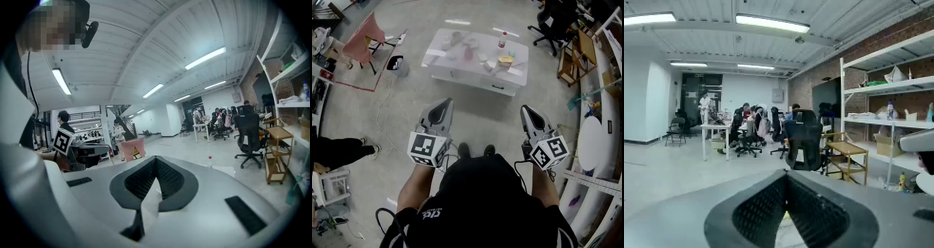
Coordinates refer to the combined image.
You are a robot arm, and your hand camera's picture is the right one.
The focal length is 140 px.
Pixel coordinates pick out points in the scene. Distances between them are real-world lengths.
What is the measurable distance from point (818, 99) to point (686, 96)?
16.722ft

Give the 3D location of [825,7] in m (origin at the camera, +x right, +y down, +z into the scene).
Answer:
(0.797, -1.974, 1.914)

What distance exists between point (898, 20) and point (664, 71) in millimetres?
6327

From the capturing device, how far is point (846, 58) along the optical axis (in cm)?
285.0

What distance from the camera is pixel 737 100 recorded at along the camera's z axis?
5379mm

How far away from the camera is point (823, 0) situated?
1.727 metres

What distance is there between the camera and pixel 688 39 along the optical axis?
9.864 feet

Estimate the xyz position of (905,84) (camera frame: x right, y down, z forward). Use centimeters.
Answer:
(133.9, -37.4, 117.0)

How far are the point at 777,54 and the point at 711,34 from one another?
2.118 m

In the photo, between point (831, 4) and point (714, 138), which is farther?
point (714, 138)

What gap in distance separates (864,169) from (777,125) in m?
2.298

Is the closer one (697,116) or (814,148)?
(814,148)

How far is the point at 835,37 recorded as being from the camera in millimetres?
2930

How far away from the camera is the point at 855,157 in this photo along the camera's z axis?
2414 millimetres

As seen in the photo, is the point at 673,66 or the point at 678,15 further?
the point at 673,66

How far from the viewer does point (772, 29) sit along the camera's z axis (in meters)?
2.656

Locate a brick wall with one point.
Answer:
[919,31]

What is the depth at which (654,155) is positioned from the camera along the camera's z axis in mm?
2752
